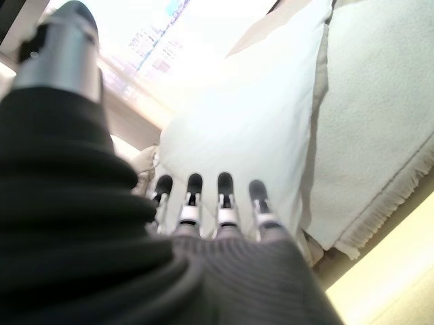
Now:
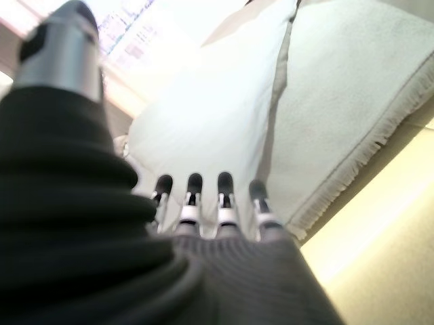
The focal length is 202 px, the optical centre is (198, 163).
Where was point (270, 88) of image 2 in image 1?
[311, 92]
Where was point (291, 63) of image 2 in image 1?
[332, 66]
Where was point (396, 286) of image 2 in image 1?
out of view
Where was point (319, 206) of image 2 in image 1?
[373, 221]
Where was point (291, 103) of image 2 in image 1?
[335, 108]
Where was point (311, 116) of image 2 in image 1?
[359, 121]
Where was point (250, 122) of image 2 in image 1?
[289, 130]
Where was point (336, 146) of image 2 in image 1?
[391, 154]
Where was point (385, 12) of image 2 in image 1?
out of view
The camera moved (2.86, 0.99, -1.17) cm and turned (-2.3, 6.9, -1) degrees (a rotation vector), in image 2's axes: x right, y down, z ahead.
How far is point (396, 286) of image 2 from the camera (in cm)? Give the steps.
Match in image 1: out of view, so can't triangulate
Depth ≈ 46.9 cm
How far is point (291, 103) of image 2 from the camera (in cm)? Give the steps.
Match in image 1: (335, 108)
Lens distortion: small
With the camera's turn undone = (335, 108) rotated by (2.3, -6.9, 1) degrees = (304, 105)
Disparity in x = 304 - 291 = 13 px
Pixels from centre = 304 - 198 = 106 px
Depth = (focal length × move right - pixels from centre × move ahead) / disparity = (202 × 2.86 - 106 × (-1.17)) / 13 = (577.72 - (-124.02)) / 13 = 701.74 / 13 = 54.0 cm
